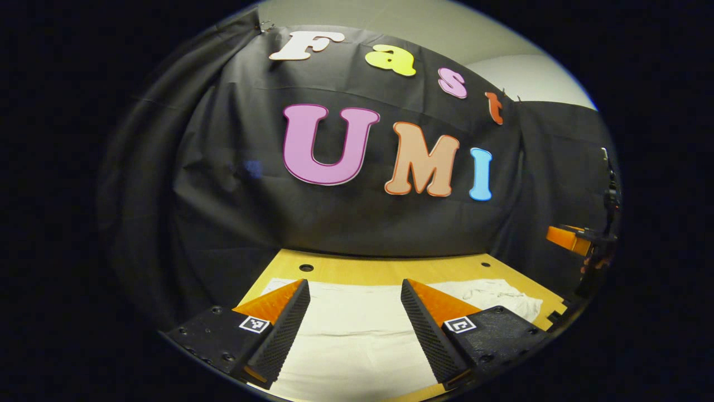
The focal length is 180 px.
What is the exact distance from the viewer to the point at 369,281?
20.89 inches

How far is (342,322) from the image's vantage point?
327 mm

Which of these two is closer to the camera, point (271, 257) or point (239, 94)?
point (239, 94)

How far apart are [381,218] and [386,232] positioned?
0.072 m

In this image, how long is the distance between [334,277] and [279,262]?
0.723 feet

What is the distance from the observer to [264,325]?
0.200 ft

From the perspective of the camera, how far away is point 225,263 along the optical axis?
547 mm

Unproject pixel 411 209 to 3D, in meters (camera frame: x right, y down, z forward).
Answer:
(0.210, 0.022, 0.674)

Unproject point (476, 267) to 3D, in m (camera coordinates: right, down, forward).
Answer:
(0.529, 0.315, 0.620)

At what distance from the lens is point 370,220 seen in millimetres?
660

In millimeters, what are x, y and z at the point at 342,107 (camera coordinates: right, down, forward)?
(-50, -375, 524)

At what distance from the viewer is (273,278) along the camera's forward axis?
0.466 meters

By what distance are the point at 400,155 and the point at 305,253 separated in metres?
0.568

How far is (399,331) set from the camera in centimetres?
29.9

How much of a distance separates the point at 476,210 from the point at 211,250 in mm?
1182

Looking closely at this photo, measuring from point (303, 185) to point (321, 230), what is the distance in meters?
0.203

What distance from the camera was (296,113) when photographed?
1.651 feet

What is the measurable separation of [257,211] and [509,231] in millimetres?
1222

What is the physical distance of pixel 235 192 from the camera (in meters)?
0.543
